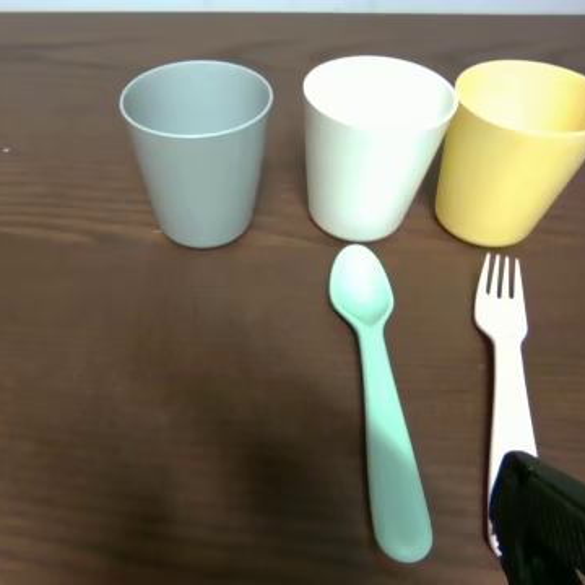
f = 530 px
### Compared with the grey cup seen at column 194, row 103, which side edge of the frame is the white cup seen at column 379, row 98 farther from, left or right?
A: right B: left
B

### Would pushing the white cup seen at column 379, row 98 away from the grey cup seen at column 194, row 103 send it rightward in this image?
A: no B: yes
B

